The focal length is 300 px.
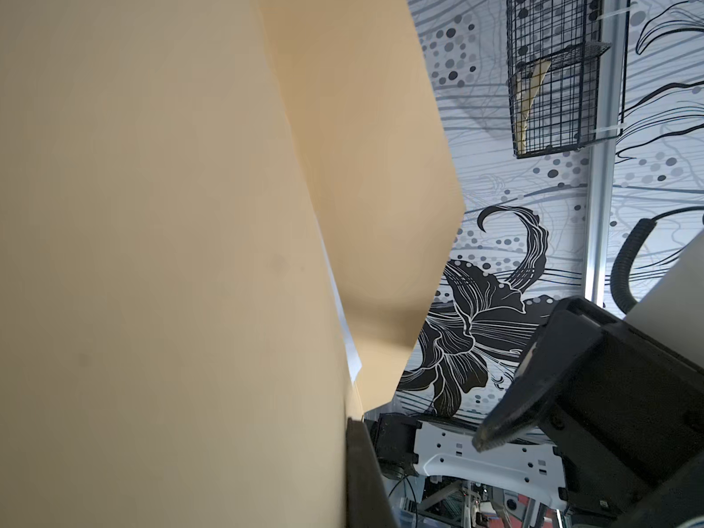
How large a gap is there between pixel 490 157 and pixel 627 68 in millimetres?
223

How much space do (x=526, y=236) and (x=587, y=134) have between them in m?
0.193

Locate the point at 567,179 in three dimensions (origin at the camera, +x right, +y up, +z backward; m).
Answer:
(0.403, 0.149, -0.580)

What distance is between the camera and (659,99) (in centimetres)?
50.4

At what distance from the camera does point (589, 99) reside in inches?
20.10

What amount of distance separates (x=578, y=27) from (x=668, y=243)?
1.251 feet

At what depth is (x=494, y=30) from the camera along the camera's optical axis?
0.553 meters

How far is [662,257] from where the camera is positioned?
56.3 centimetres

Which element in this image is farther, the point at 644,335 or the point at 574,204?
the point at 574,204

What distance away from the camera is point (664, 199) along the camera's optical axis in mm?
539

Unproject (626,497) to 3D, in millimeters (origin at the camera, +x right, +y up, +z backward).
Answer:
(126, -101, -143)

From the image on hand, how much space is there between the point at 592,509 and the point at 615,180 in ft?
1.604

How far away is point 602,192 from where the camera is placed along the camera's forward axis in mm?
548

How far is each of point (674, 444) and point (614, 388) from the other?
2.5 centimetres

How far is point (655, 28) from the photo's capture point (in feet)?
1.580

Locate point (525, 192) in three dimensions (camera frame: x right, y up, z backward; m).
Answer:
(0.343, 0.134, -0.612)

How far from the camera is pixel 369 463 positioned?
2.93 inches

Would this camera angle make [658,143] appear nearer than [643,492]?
No

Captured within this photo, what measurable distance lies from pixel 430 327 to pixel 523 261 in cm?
25.9

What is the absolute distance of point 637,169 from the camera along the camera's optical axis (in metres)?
0.539

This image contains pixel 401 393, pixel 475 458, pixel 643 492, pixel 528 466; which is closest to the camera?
pixel 643 492

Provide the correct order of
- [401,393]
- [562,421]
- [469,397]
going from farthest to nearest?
[401,393] > [469,397] > [562,421]
